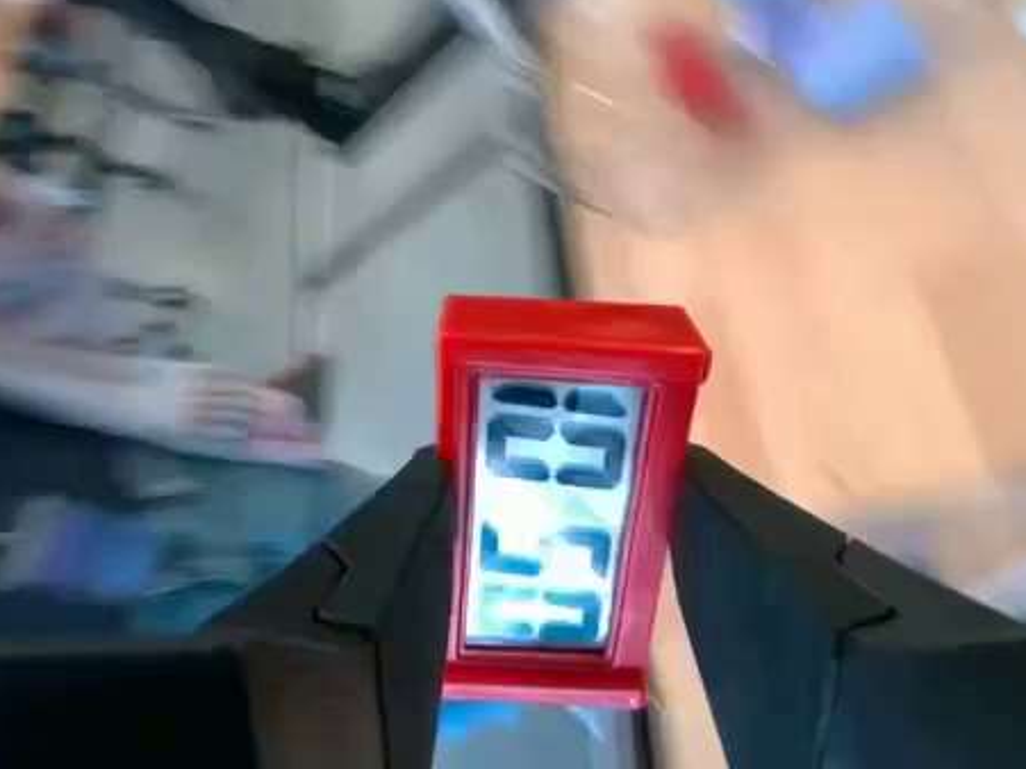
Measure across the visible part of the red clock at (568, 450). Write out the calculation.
Real size: about 6.1 cm
Endpoints: (555, 704), (576, 300)
Apparent size = sqrt((576 - 555)^2 + (704 - 300)^2) = 405 px
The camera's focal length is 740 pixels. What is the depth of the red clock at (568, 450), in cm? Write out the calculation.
Depth = focal length * real size / apparent size = 740 * 6.1 / 405 = 11.1 cm
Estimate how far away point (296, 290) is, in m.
2.551
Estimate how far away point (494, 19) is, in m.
0.614
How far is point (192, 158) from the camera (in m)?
3.600
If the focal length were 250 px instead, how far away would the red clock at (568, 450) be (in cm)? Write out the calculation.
Depth = focal length * real size / apparent size = 250 * 6.1 / 405 = 3.8 cm
